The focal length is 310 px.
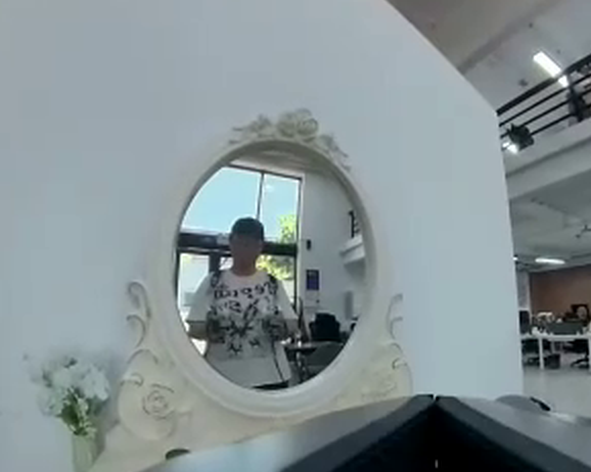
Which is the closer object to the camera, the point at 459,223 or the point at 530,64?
the point at 459,223

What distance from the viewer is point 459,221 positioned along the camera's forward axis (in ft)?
3.094

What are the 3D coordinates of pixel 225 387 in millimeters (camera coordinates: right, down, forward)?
(-159, 305, 645)

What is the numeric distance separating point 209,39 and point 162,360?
0.795m

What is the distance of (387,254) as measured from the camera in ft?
2.612

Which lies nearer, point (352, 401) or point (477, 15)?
point (352, 401)

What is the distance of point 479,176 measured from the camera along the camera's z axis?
1.032 metres

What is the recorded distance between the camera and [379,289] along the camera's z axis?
767 millimetres

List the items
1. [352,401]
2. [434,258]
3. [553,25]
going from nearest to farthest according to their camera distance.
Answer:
1. [352,401]
2. [434,258]
3. [553,25]

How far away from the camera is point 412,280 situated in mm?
830

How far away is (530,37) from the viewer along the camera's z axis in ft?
12.800

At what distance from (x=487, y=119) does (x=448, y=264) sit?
0.764 m

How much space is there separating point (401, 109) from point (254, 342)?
2.759ft

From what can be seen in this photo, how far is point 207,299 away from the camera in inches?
27.58

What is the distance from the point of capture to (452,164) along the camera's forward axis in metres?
0.998

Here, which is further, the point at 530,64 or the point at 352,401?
the point at 530,64

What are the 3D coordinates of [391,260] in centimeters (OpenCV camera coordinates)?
(25.4, 6.7, 81.6)

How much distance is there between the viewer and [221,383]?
2.119 feet

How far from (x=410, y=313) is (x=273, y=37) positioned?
90.8 cm

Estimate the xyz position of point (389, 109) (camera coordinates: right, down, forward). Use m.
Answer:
(0.282, -0.424, 0.960)

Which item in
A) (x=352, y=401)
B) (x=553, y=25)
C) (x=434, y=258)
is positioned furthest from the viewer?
(x=553, y=25)

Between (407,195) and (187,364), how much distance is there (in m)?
0.723

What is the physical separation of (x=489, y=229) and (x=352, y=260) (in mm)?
601
